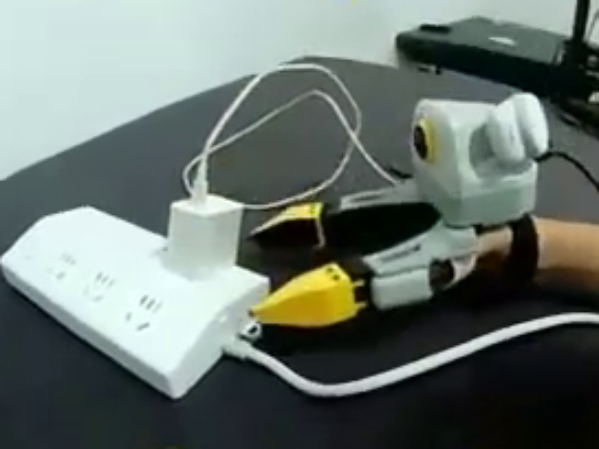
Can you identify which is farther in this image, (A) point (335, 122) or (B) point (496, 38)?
(B) point (496, 38)

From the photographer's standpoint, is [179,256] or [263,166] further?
[263,166]

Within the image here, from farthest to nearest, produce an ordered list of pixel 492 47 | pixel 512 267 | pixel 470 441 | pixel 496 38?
pixel 496 38 > pixel 492 47 > pixel 512 267 > pixel 470 441

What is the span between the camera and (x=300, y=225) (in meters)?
0.326

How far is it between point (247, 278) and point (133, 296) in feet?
0.247

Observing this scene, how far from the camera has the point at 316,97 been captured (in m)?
0.754

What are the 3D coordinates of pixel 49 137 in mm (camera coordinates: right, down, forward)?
(-345, -124, 572)

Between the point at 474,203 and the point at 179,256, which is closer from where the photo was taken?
the point at 474,203

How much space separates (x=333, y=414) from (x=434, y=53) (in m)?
1.419

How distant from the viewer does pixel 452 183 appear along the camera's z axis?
25.1cm

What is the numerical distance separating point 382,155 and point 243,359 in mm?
345

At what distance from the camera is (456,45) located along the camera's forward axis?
4.461 ft

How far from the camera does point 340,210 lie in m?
0.323

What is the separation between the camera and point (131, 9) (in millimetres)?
613

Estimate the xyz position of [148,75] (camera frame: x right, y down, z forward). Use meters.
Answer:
(-0.239, -0.239, 0.690)

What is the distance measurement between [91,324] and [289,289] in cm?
12.8

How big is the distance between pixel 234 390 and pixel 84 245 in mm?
163

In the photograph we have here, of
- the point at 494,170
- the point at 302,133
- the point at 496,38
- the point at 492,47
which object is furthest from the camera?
the point at 496,38

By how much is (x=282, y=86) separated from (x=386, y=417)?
0.676 meters

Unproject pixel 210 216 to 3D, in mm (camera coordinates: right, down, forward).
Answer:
(-53, -5, 276)

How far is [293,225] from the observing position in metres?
0.327

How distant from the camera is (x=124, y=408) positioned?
0.241 metres

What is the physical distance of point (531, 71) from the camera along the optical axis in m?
1.239
